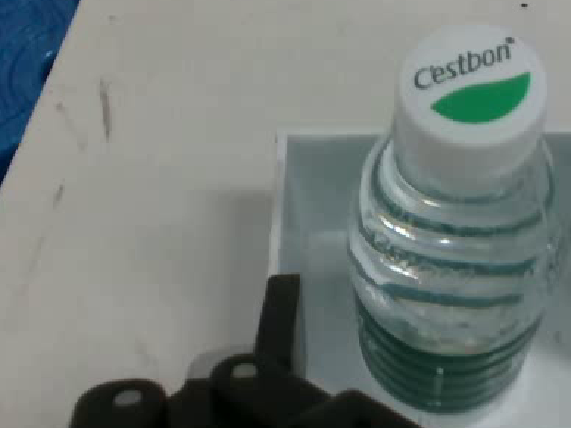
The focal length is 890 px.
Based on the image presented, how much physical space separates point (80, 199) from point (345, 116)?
12.2 centimetres

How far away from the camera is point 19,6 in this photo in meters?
0.487

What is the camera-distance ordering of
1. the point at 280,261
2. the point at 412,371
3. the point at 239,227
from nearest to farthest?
the point at 412,371
the point at 280,261
the point at 239,227

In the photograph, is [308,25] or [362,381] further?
[308,25]

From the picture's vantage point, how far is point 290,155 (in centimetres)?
31.3

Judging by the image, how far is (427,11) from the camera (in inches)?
16.79

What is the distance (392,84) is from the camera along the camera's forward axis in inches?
16.08

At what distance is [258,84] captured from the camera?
41.5cm

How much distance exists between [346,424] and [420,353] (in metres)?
0.137

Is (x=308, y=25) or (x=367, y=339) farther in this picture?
(x=308, y=25)

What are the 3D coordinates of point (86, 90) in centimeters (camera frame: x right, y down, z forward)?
(-9.3, -5.8, 42.3)

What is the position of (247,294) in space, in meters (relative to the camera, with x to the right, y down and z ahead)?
(-0.015, 0.033, 0.367)

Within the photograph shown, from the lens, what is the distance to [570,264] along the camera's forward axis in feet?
1.170

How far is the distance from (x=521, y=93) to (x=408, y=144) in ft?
0.085

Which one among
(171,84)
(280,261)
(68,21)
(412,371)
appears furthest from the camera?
(68,21)

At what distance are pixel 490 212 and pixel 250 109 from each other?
22.8cm

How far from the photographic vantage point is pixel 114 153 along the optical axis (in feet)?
1.328

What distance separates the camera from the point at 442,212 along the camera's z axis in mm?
196

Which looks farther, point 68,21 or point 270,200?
point 68,21

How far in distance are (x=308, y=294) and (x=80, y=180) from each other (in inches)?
4.59

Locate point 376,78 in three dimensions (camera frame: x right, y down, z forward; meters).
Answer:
(0.042, -0.063, 0.411)

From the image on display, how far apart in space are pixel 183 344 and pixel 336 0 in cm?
18.6

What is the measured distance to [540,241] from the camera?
211 mm
